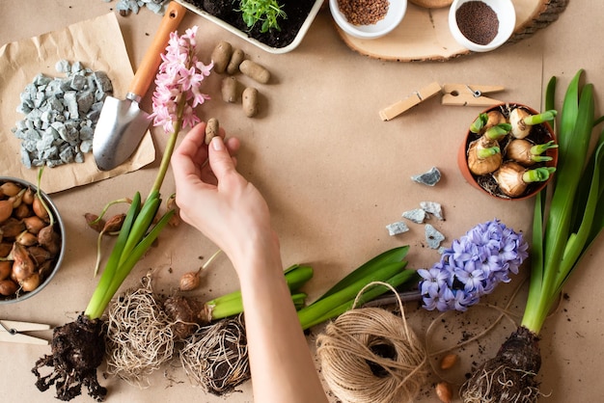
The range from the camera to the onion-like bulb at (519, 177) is 35.1 inches.
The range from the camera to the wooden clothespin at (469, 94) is 38.3 inches.
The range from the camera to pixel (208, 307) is 36.8 inches.
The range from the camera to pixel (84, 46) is 37.9 inches.
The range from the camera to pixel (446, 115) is 38.6 inches.
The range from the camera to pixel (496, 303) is 38.1 inches.
